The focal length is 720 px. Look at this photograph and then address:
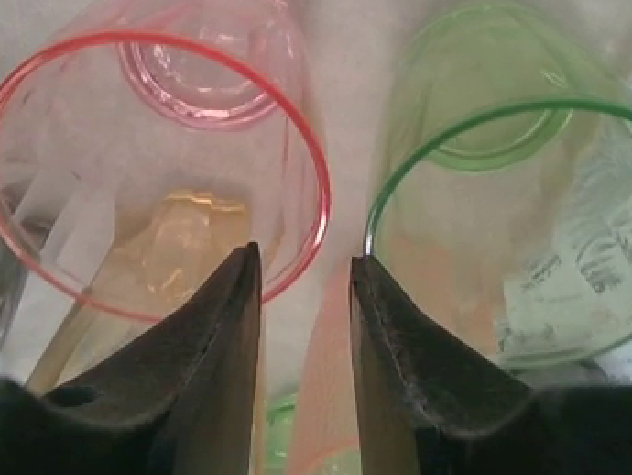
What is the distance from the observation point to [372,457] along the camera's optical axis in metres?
0.098

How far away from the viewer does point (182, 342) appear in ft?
0.313

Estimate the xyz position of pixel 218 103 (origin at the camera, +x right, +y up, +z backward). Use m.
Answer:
(-0.035, 0.048, -0.254)

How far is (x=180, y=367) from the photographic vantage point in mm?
87

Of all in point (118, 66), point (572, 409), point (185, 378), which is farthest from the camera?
point (118, 66)

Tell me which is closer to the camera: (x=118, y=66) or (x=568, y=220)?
(x=118, y=66)

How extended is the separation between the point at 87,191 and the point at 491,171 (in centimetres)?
15.6

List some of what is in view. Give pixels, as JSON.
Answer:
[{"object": "upright translucent pink tumbler", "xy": [204, 54]}]

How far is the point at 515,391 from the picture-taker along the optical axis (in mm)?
80

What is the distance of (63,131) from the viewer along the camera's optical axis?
265mm

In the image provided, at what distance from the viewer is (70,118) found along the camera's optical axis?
0.261 meters

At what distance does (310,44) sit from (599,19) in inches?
3.68

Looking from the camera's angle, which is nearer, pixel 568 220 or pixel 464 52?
pixel 464 52

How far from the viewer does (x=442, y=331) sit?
101 mm

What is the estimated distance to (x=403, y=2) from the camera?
22.9 centimetres

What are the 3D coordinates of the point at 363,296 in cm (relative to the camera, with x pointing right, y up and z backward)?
(0.8, -0.9, -11.7)

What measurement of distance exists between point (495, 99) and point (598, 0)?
9.2cm

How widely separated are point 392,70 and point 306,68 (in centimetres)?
3.0
